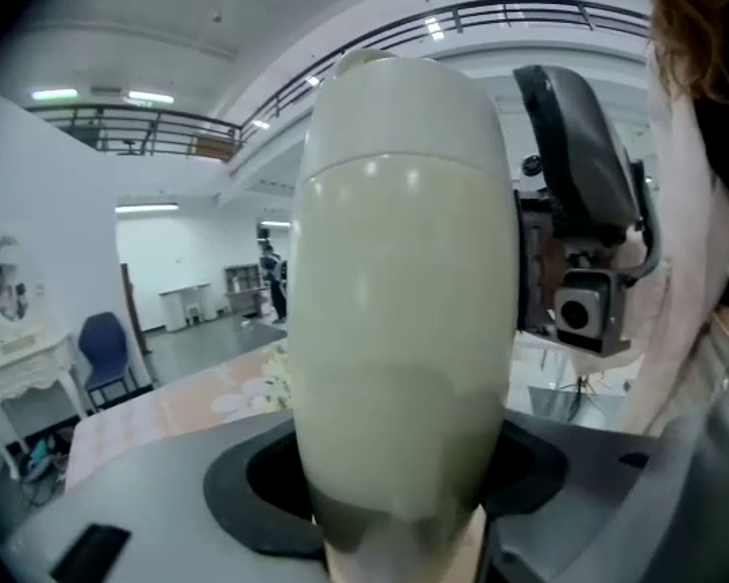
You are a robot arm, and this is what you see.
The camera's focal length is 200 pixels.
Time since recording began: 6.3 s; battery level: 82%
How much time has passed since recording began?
6.3 seconds have passed since recording began.
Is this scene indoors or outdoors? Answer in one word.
Indoors
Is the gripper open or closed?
I can't tell for sure, because the large pale object in front of the camera hides the space where the fingers would meet.
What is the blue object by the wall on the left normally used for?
It is a chair, which is used for sitting on.
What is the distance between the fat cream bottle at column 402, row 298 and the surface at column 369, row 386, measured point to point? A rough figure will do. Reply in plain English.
~49 mm
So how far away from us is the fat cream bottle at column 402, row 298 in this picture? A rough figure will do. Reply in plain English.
Close to 99 mm.
